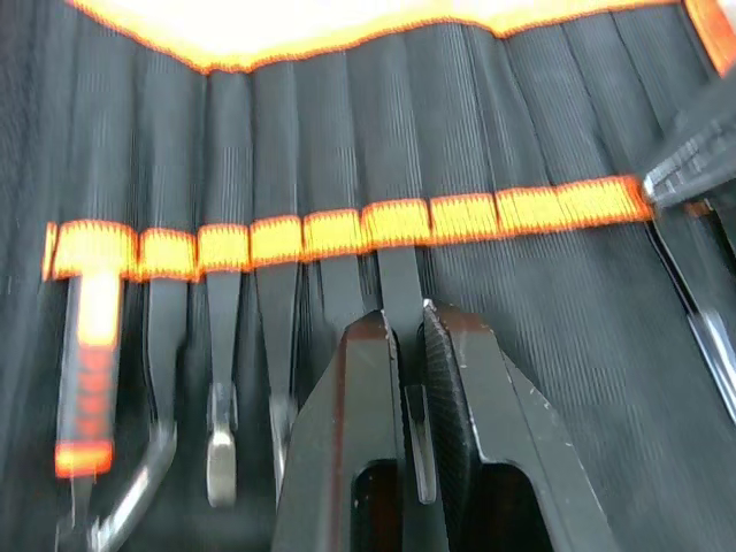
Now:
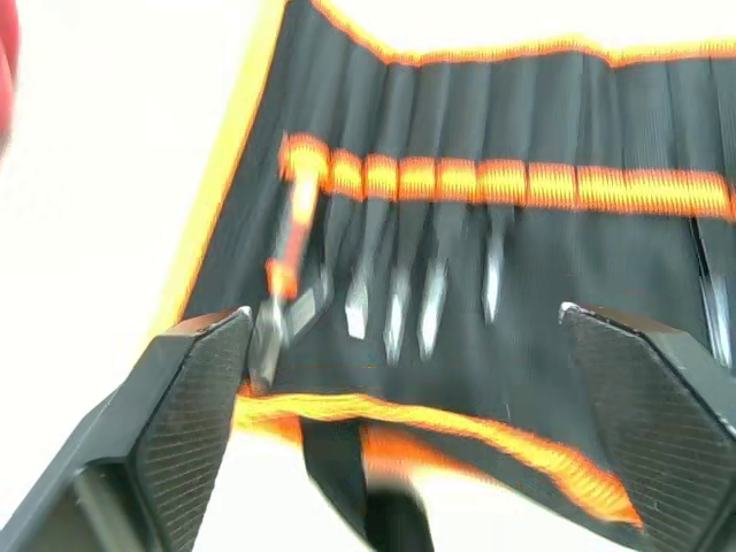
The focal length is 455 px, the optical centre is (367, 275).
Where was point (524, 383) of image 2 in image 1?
hidden
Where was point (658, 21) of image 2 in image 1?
out of view
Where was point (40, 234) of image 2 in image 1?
out of view
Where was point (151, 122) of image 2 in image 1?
out of view
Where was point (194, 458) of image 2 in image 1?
on the gripper
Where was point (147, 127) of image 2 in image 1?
out of view
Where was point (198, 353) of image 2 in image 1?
on the gripper
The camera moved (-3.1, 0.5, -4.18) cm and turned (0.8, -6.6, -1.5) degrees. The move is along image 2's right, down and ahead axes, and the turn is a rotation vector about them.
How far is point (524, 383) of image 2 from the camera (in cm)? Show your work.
In image 1: hidden, so can't triangulate
Depth ≈ 13.5 cm
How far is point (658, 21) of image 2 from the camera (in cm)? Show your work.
In image 1: out of view, so can't triangulate
Depth ≈ 17.9 cm
